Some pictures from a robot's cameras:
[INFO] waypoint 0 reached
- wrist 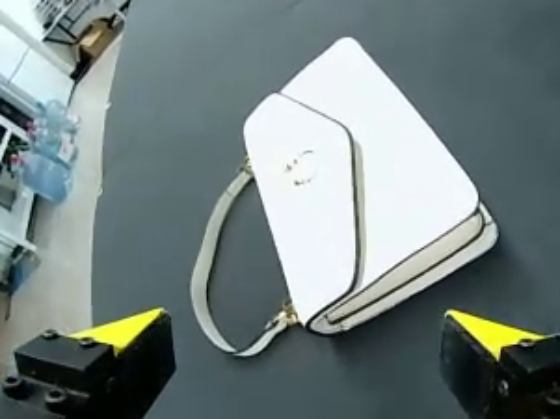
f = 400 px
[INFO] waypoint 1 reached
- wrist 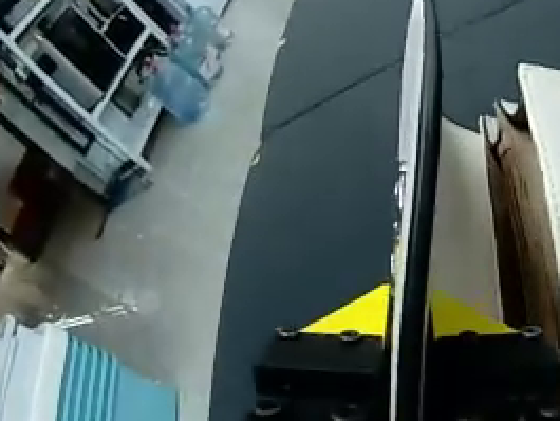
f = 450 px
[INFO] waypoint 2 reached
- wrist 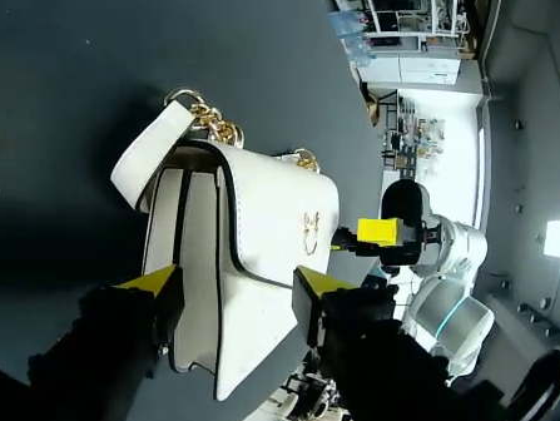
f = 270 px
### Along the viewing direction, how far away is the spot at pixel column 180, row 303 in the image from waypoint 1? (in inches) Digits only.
82

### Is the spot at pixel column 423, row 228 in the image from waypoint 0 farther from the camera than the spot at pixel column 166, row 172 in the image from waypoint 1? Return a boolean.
False

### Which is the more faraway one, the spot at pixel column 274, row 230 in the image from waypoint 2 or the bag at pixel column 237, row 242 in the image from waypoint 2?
spot at pixel column 274, row 230 in the image from waypoint 2

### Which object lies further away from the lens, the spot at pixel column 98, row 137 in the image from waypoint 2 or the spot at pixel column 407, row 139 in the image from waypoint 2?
spot at pixel column 407, row 139 in the image from waypoint 2

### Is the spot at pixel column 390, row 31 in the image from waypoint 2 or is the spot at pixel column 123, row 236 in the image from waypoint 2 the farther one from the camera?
spot at pixel column 390, row 31 in the image from waypoint 2

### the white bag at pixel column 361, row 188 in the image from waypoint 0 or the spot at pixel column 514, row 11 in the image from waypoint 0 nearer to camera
white bag at pixel column 361, row 188 in the image from waypoint 0

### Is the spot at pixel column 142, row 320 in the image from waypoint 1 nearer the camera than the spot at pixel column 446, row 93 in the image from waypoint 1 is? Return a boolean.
False

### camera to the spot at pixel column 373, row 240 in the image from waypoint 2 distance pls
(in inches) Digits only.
10

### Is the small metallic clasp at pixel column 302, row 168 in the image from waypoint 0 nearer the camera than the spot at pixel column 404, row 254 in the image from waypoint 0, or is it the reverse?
spot at pixel column 404, row 254 in the image from waypoint 0

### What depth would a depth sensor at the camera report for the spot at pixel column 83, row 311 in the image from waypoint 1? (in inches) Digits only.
117

